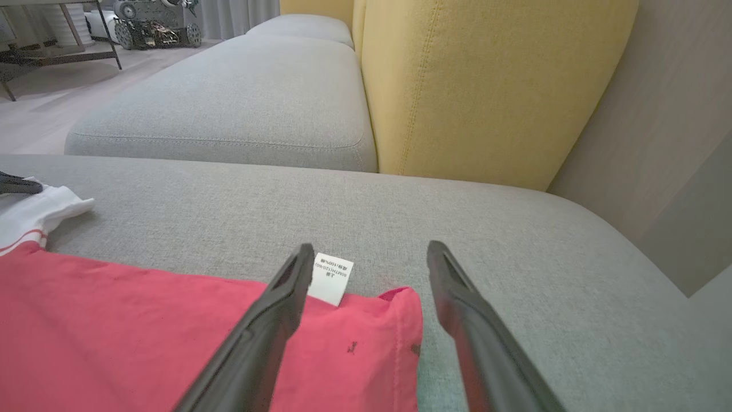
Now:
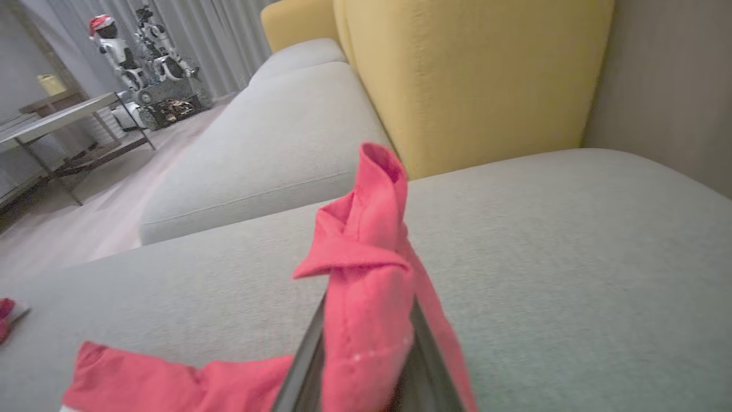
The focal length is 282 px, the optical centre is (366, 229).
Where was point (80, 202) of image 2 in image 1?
[13, 97]
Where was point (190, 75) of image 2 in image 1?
[185, 6]
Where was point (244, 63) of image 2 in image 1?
[248, 14]
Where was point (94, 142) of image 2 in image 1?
[53, 38]
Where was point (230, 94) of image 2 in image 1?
[222, 40]
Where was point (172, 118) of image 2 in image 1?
[152, 43]
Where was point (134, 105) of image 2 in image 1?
[112, 15]
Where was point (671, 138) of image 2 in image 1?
[627, 208]
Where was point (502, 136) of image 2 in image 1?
[481, 160]
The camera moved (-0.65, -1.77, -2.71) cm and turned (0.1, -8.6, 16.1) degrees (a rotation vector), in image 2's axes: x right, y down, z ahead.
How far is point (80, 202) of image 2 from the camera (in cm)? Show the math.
In image 1: (13, 97)
Lens distortion: too large to triangulate
Depth by eye ≈ 164.9 cm
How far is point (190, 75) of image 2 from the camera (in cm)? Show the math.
In image 1: (185, 6)
Lens distortion: too large to triangulate
Depth by eye ≈ 275.0 cm
